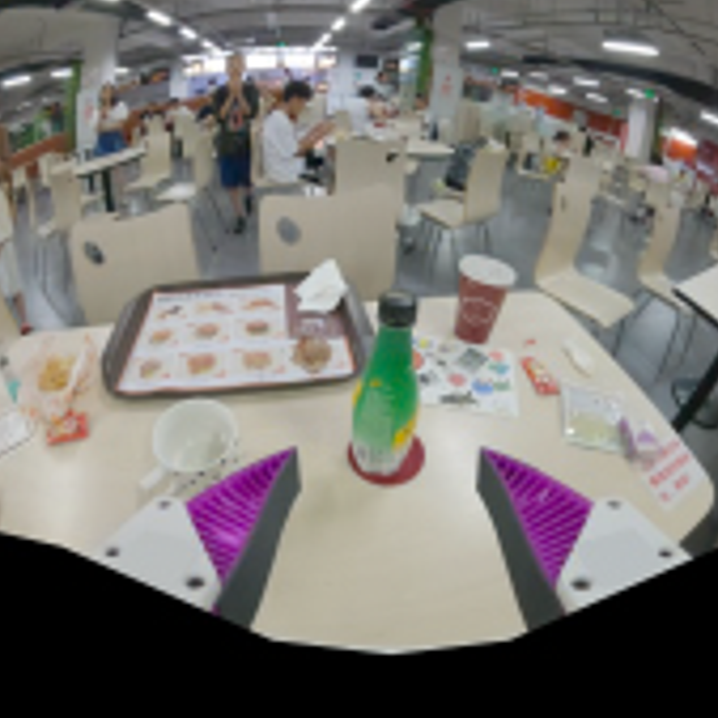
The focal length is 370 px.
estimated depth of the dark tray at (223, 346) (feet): 2
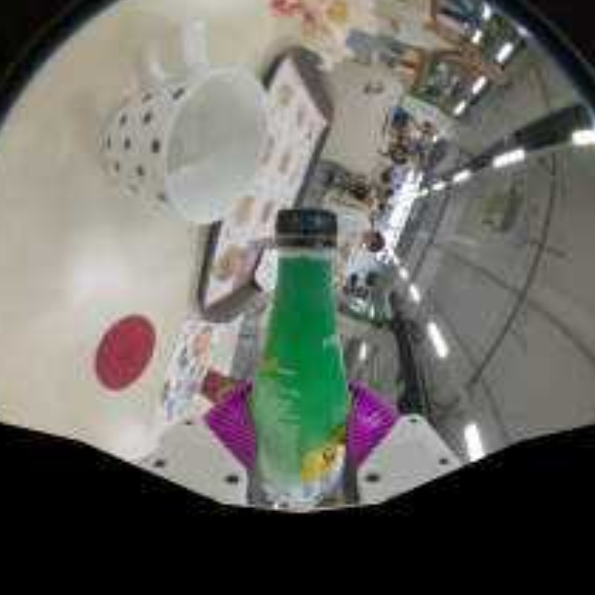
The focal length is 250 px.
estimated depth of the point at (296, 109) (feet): 1
